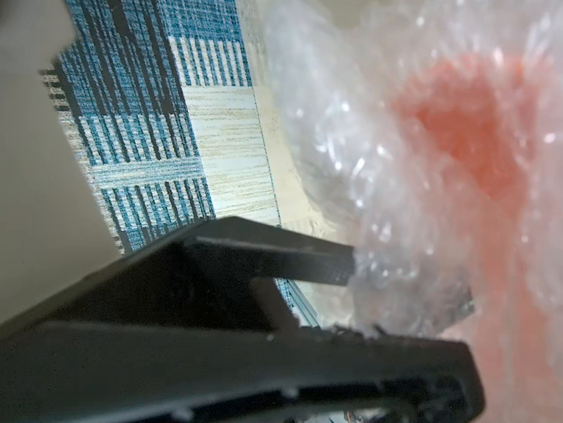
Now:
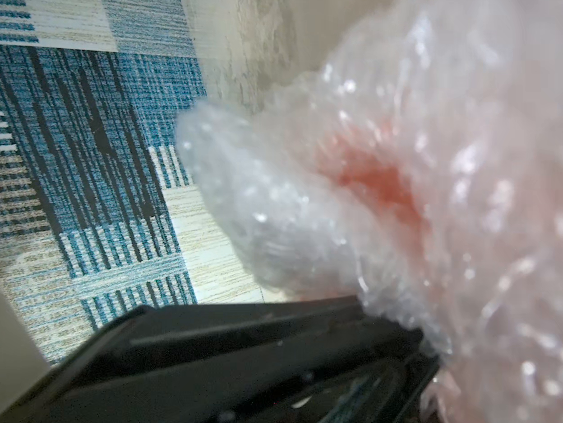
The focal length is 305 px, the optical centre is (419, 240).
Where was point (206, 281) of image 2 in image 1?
[224, 191]
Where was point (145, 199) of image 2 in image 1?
[165, 94]
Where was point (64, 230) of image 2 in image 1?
[83, 113]
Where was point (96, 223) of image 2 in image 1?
[115, 111]
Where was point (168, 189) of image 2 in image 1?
[188, 87]
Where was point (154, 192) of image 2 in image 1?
[174, 88]
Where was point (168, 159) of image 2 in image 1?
[188, 53]
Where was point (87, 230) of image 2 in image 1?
[106, 117]
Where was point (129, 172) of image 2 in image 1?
[148, 61]
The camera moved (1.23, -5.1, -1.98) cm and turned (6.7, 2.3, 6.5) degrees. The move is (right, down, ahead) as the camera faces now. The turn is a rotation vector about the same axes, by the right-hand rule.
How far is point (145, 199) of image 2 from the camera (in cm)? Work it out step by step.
Same point in image 1: (165, 94)
Lens distortion: small, but non-square pixels can throw off triangulation
Depth by eye: about 53.7 cm
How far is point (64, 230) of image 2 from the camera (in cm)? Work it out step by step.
Same point in image 1: (83, 113)
Lens distortion: small, but non-square pixels can throw off triangulation
Depth by eye: about 48.0 cm
